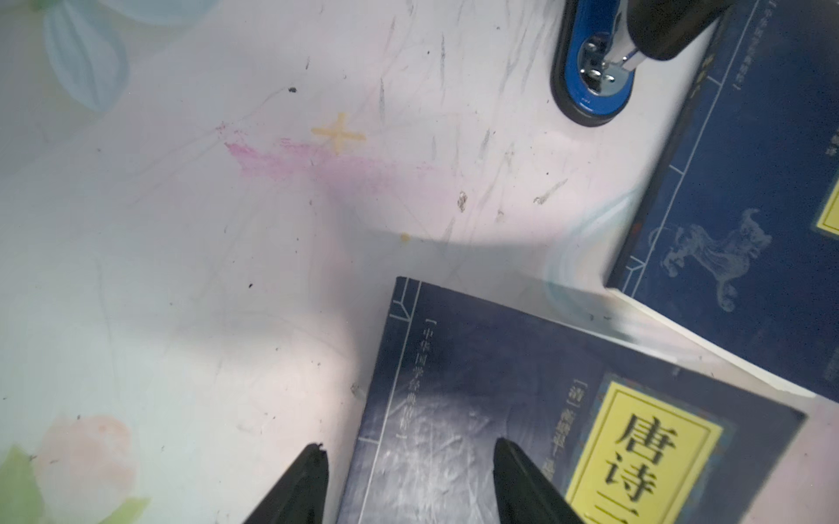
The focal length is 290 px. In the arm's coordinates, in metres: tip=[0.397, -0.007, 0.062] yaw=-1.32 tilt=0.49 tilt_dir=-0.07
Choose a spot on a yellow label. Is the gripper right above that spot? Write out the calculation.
Yellow label: at (651, 442)
Going straight down, the gripper lands at: (397, 403)
Error right in the image ≈ 0.093 m
Error up in the image ≈ -0.008 m
Image right, in the arm's axes = (cos(yaw), sin(yaw)) = (cos(-1.32), sin(-1.32)) = (0.248, -0.969)
Image up, in the arm's axes = (-sin(yaw), cos(yaw)) = (0.969, 0.248)
Move = error right × image right + error up × image up = 0.093 × (0.248, -0.969) + (-0.008) × (0.969, 0.248) = (0.015, -0.092) m
New position = tip + move = (0.397, -0.007) + (0.015, -0.092) = (0.412, -0.099) m
Distance to move = √(0.015² + (-0.092)²) = 0.093 m
Lined up (within 0.02 m)? 0.093 ≥ 0.02, so no
